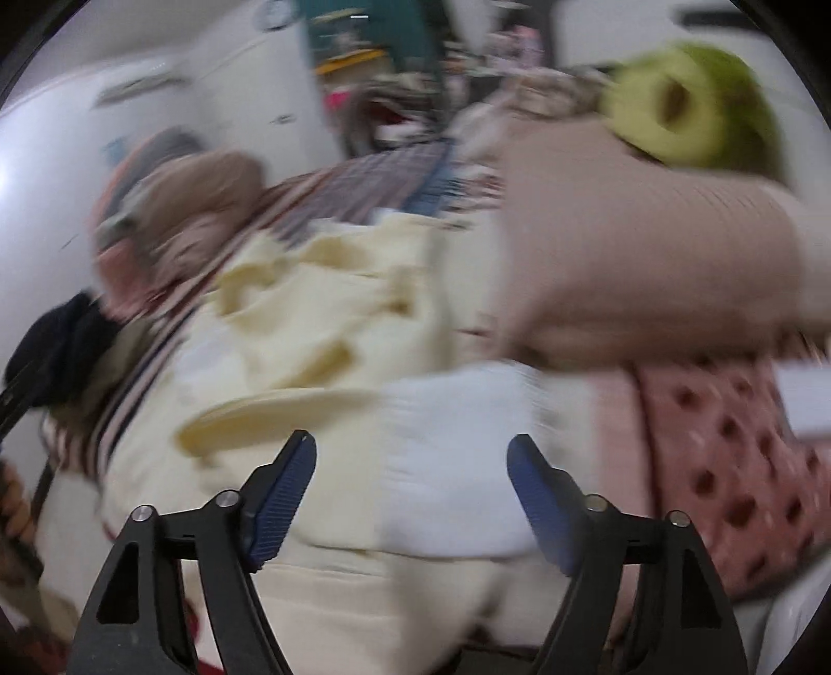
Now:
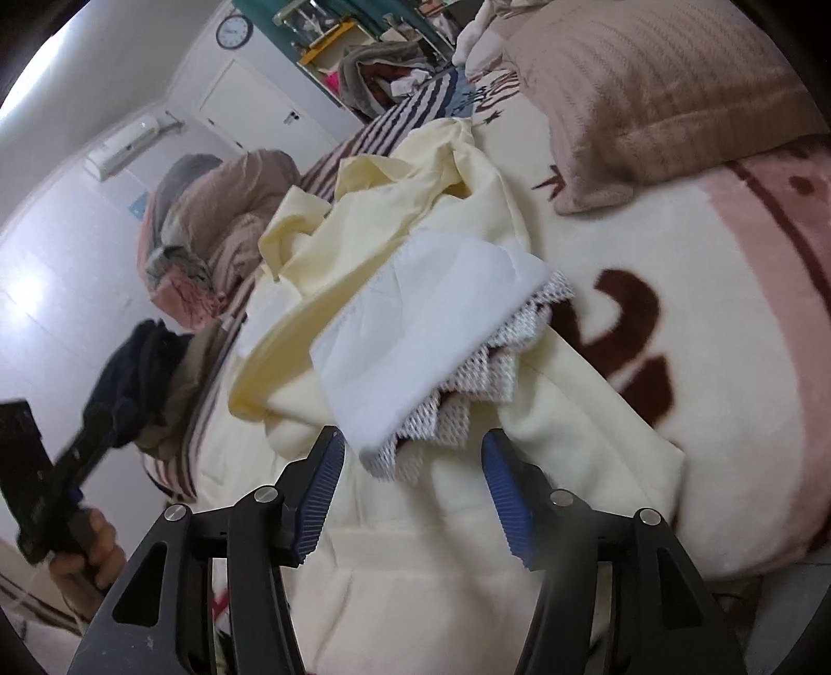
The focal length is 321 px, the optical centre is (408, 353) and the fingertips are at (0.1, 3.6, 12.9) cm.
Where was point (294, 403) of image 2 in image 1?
[232, 463]
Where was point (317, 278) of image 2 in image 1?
[257, 337]
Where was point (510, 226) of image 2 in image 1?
[424, 375]
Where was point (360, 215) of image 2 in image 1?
[312, 297]
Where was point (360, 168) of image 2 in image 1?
[326, 247]
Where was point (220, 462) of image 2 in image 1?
[138, 468]
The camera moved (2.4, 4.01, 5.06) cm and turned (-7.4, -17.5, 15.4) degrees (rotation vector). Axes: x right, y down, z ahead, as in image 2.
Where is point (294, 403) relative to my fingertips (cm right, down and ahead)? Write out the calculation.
In image 1: (232, 463)
Lens distortion: too large to triangulate
Depth by eye ≈ 17.5 cm
Right of the camera ≈ -6.5 cm
Down from the camera ≈ 2.9 cm
From the fingertips = (right, down, depth) − fingertips = (-6.5, 2.9, 17.5) − (0.1, 3.6, 12.9) = (-6.6, -0.7, 4.6) cm
Between the fingers? no
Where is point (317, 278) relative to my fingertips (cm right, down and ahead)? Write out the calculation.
In image 1: (257, 337)
Lens distortion: too large to triangulate
Depth by eye ≈ 27.4 cm
Right of the camera ≈ -8.2 cm
Down from the camera ≈ -6.8 cm
From the fingertips = (right, down, depth) − fingertips = (-8.2, -6.8, 27.4) − (0.1, 3.6, 12.9) = (-8.3, -10.4, 14.5) cm
Between the fingers? no
